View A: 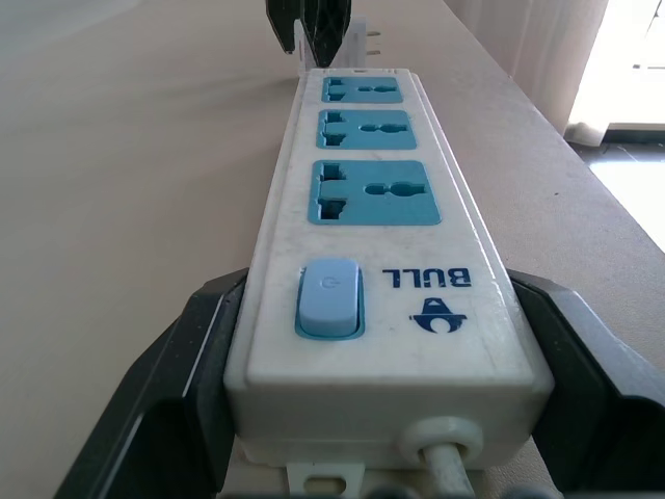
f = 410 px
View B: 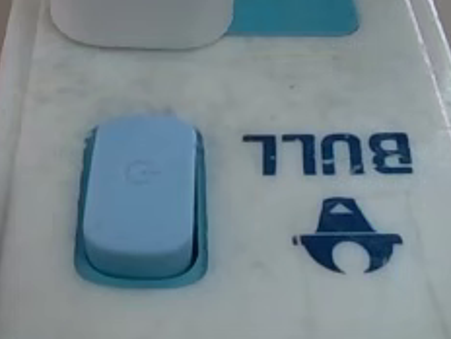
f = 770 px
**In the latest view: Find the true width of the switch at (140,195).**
0.5 inches

